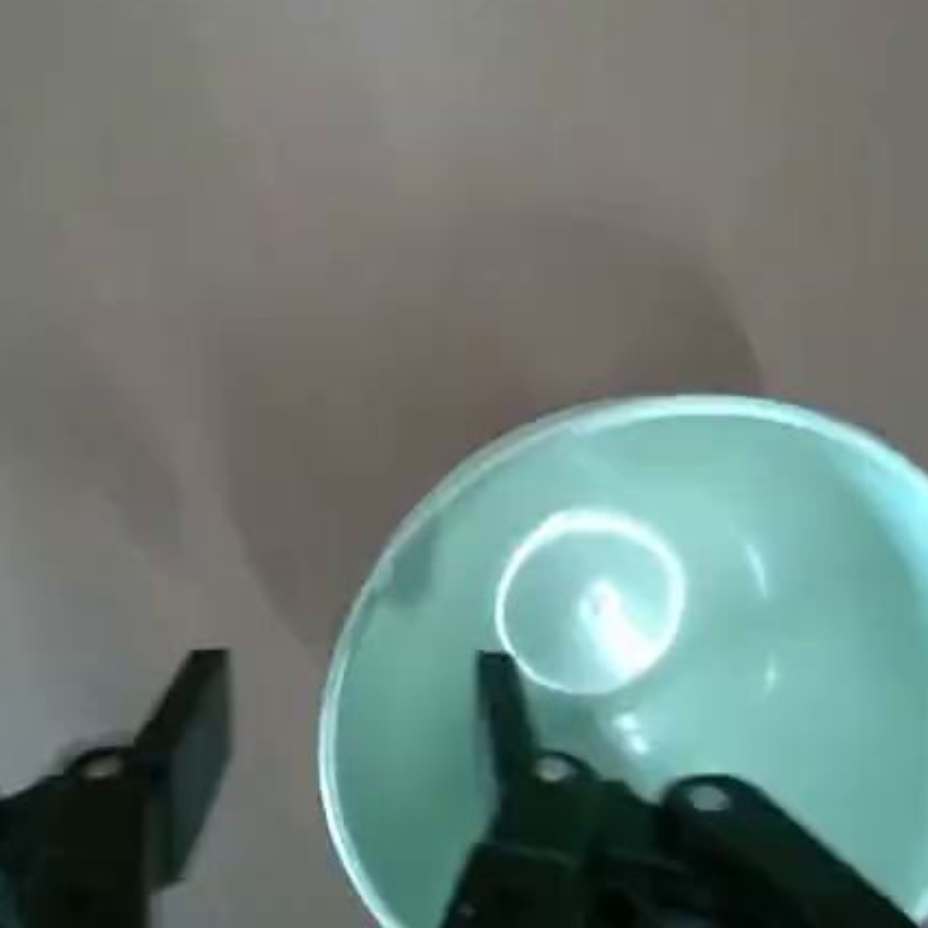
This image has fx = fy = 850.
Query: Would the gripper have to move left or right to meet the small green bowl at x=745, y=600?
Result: right
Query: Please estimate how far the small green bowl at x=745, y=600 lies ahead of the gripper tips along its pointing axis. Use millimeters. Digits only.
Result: 24
